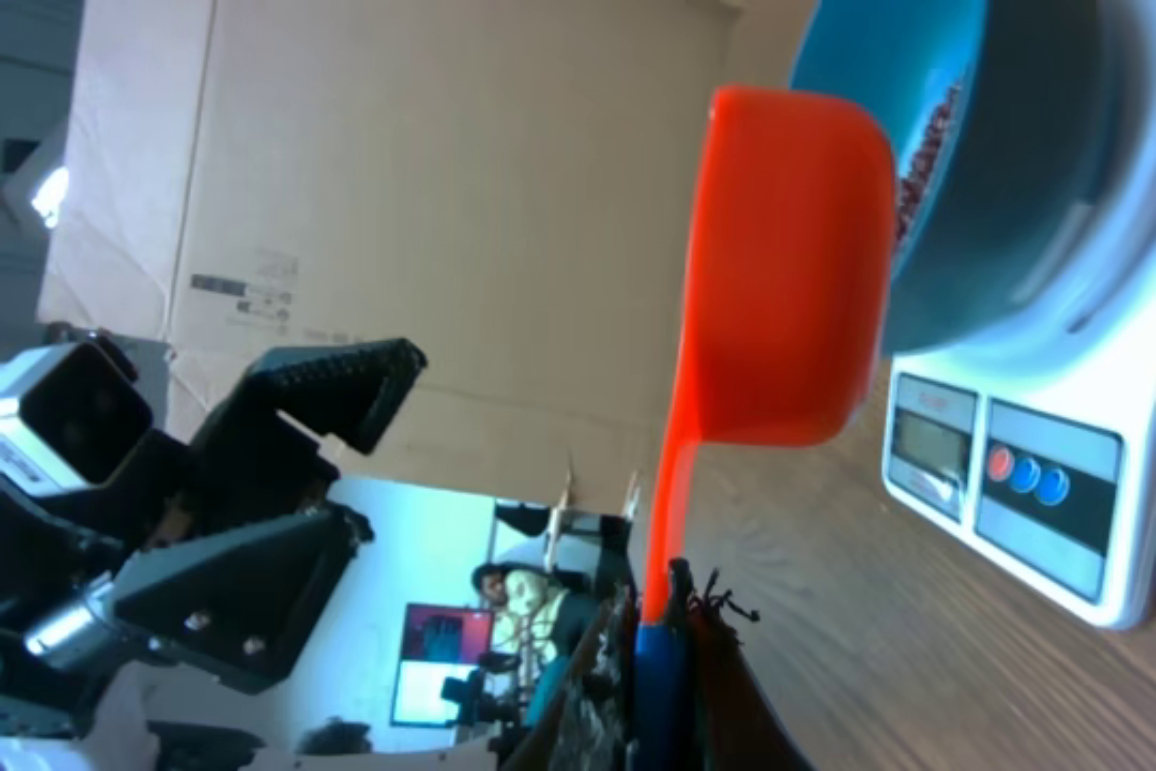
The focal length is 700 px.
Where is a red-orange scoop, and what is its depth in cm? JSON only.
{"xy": [793, 236], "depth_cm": 9.8}
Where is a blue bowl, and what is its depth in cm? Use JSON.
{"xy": [887, 52], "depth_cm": 29.9}
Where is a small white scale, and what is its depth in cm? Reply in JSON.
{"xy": [1039, 418], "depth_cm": 24.5}
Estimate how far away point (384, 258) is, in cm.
99.1
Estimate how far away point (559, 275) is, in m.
1.03
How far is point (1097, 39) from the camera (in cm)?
19.1
